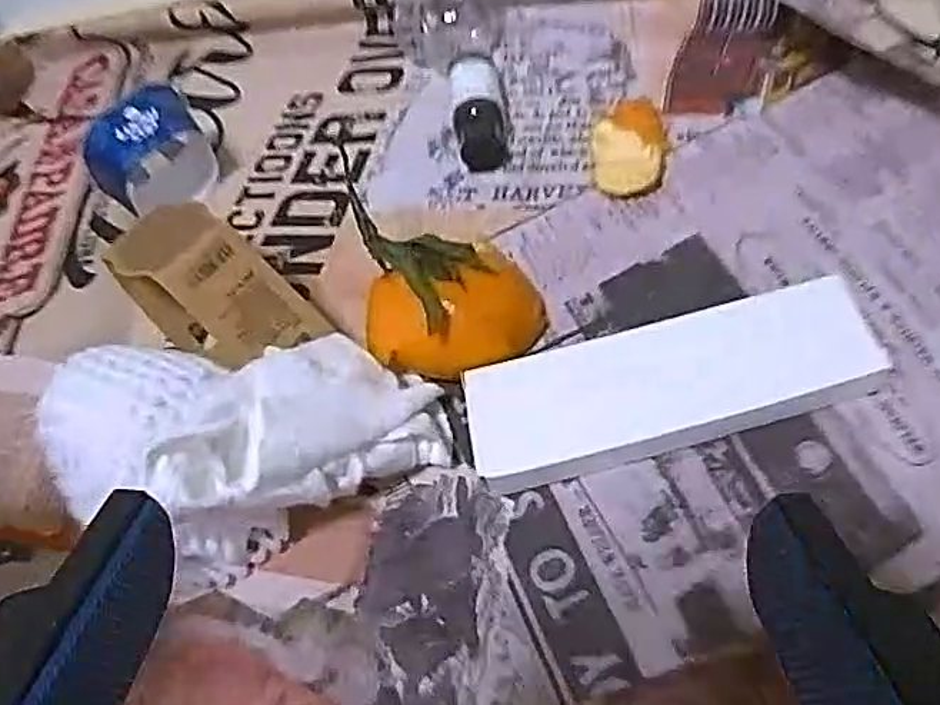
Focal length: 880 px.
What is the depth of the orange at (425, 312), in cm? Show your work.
Real span: about 5.5 cm
Edge pixels: (401, 372), (455, 241)
Span in pixels = sqrt((455 - 401)^2 + (372 - 241)^2) = 142 px
Distance = focal length * real span / span in pixels = 880 * 5.5 / 142 = 34.1 cm
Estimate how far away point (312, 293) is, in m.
0.406
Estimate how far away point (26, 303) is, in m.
0.451
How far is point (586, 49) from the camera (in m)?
0.489
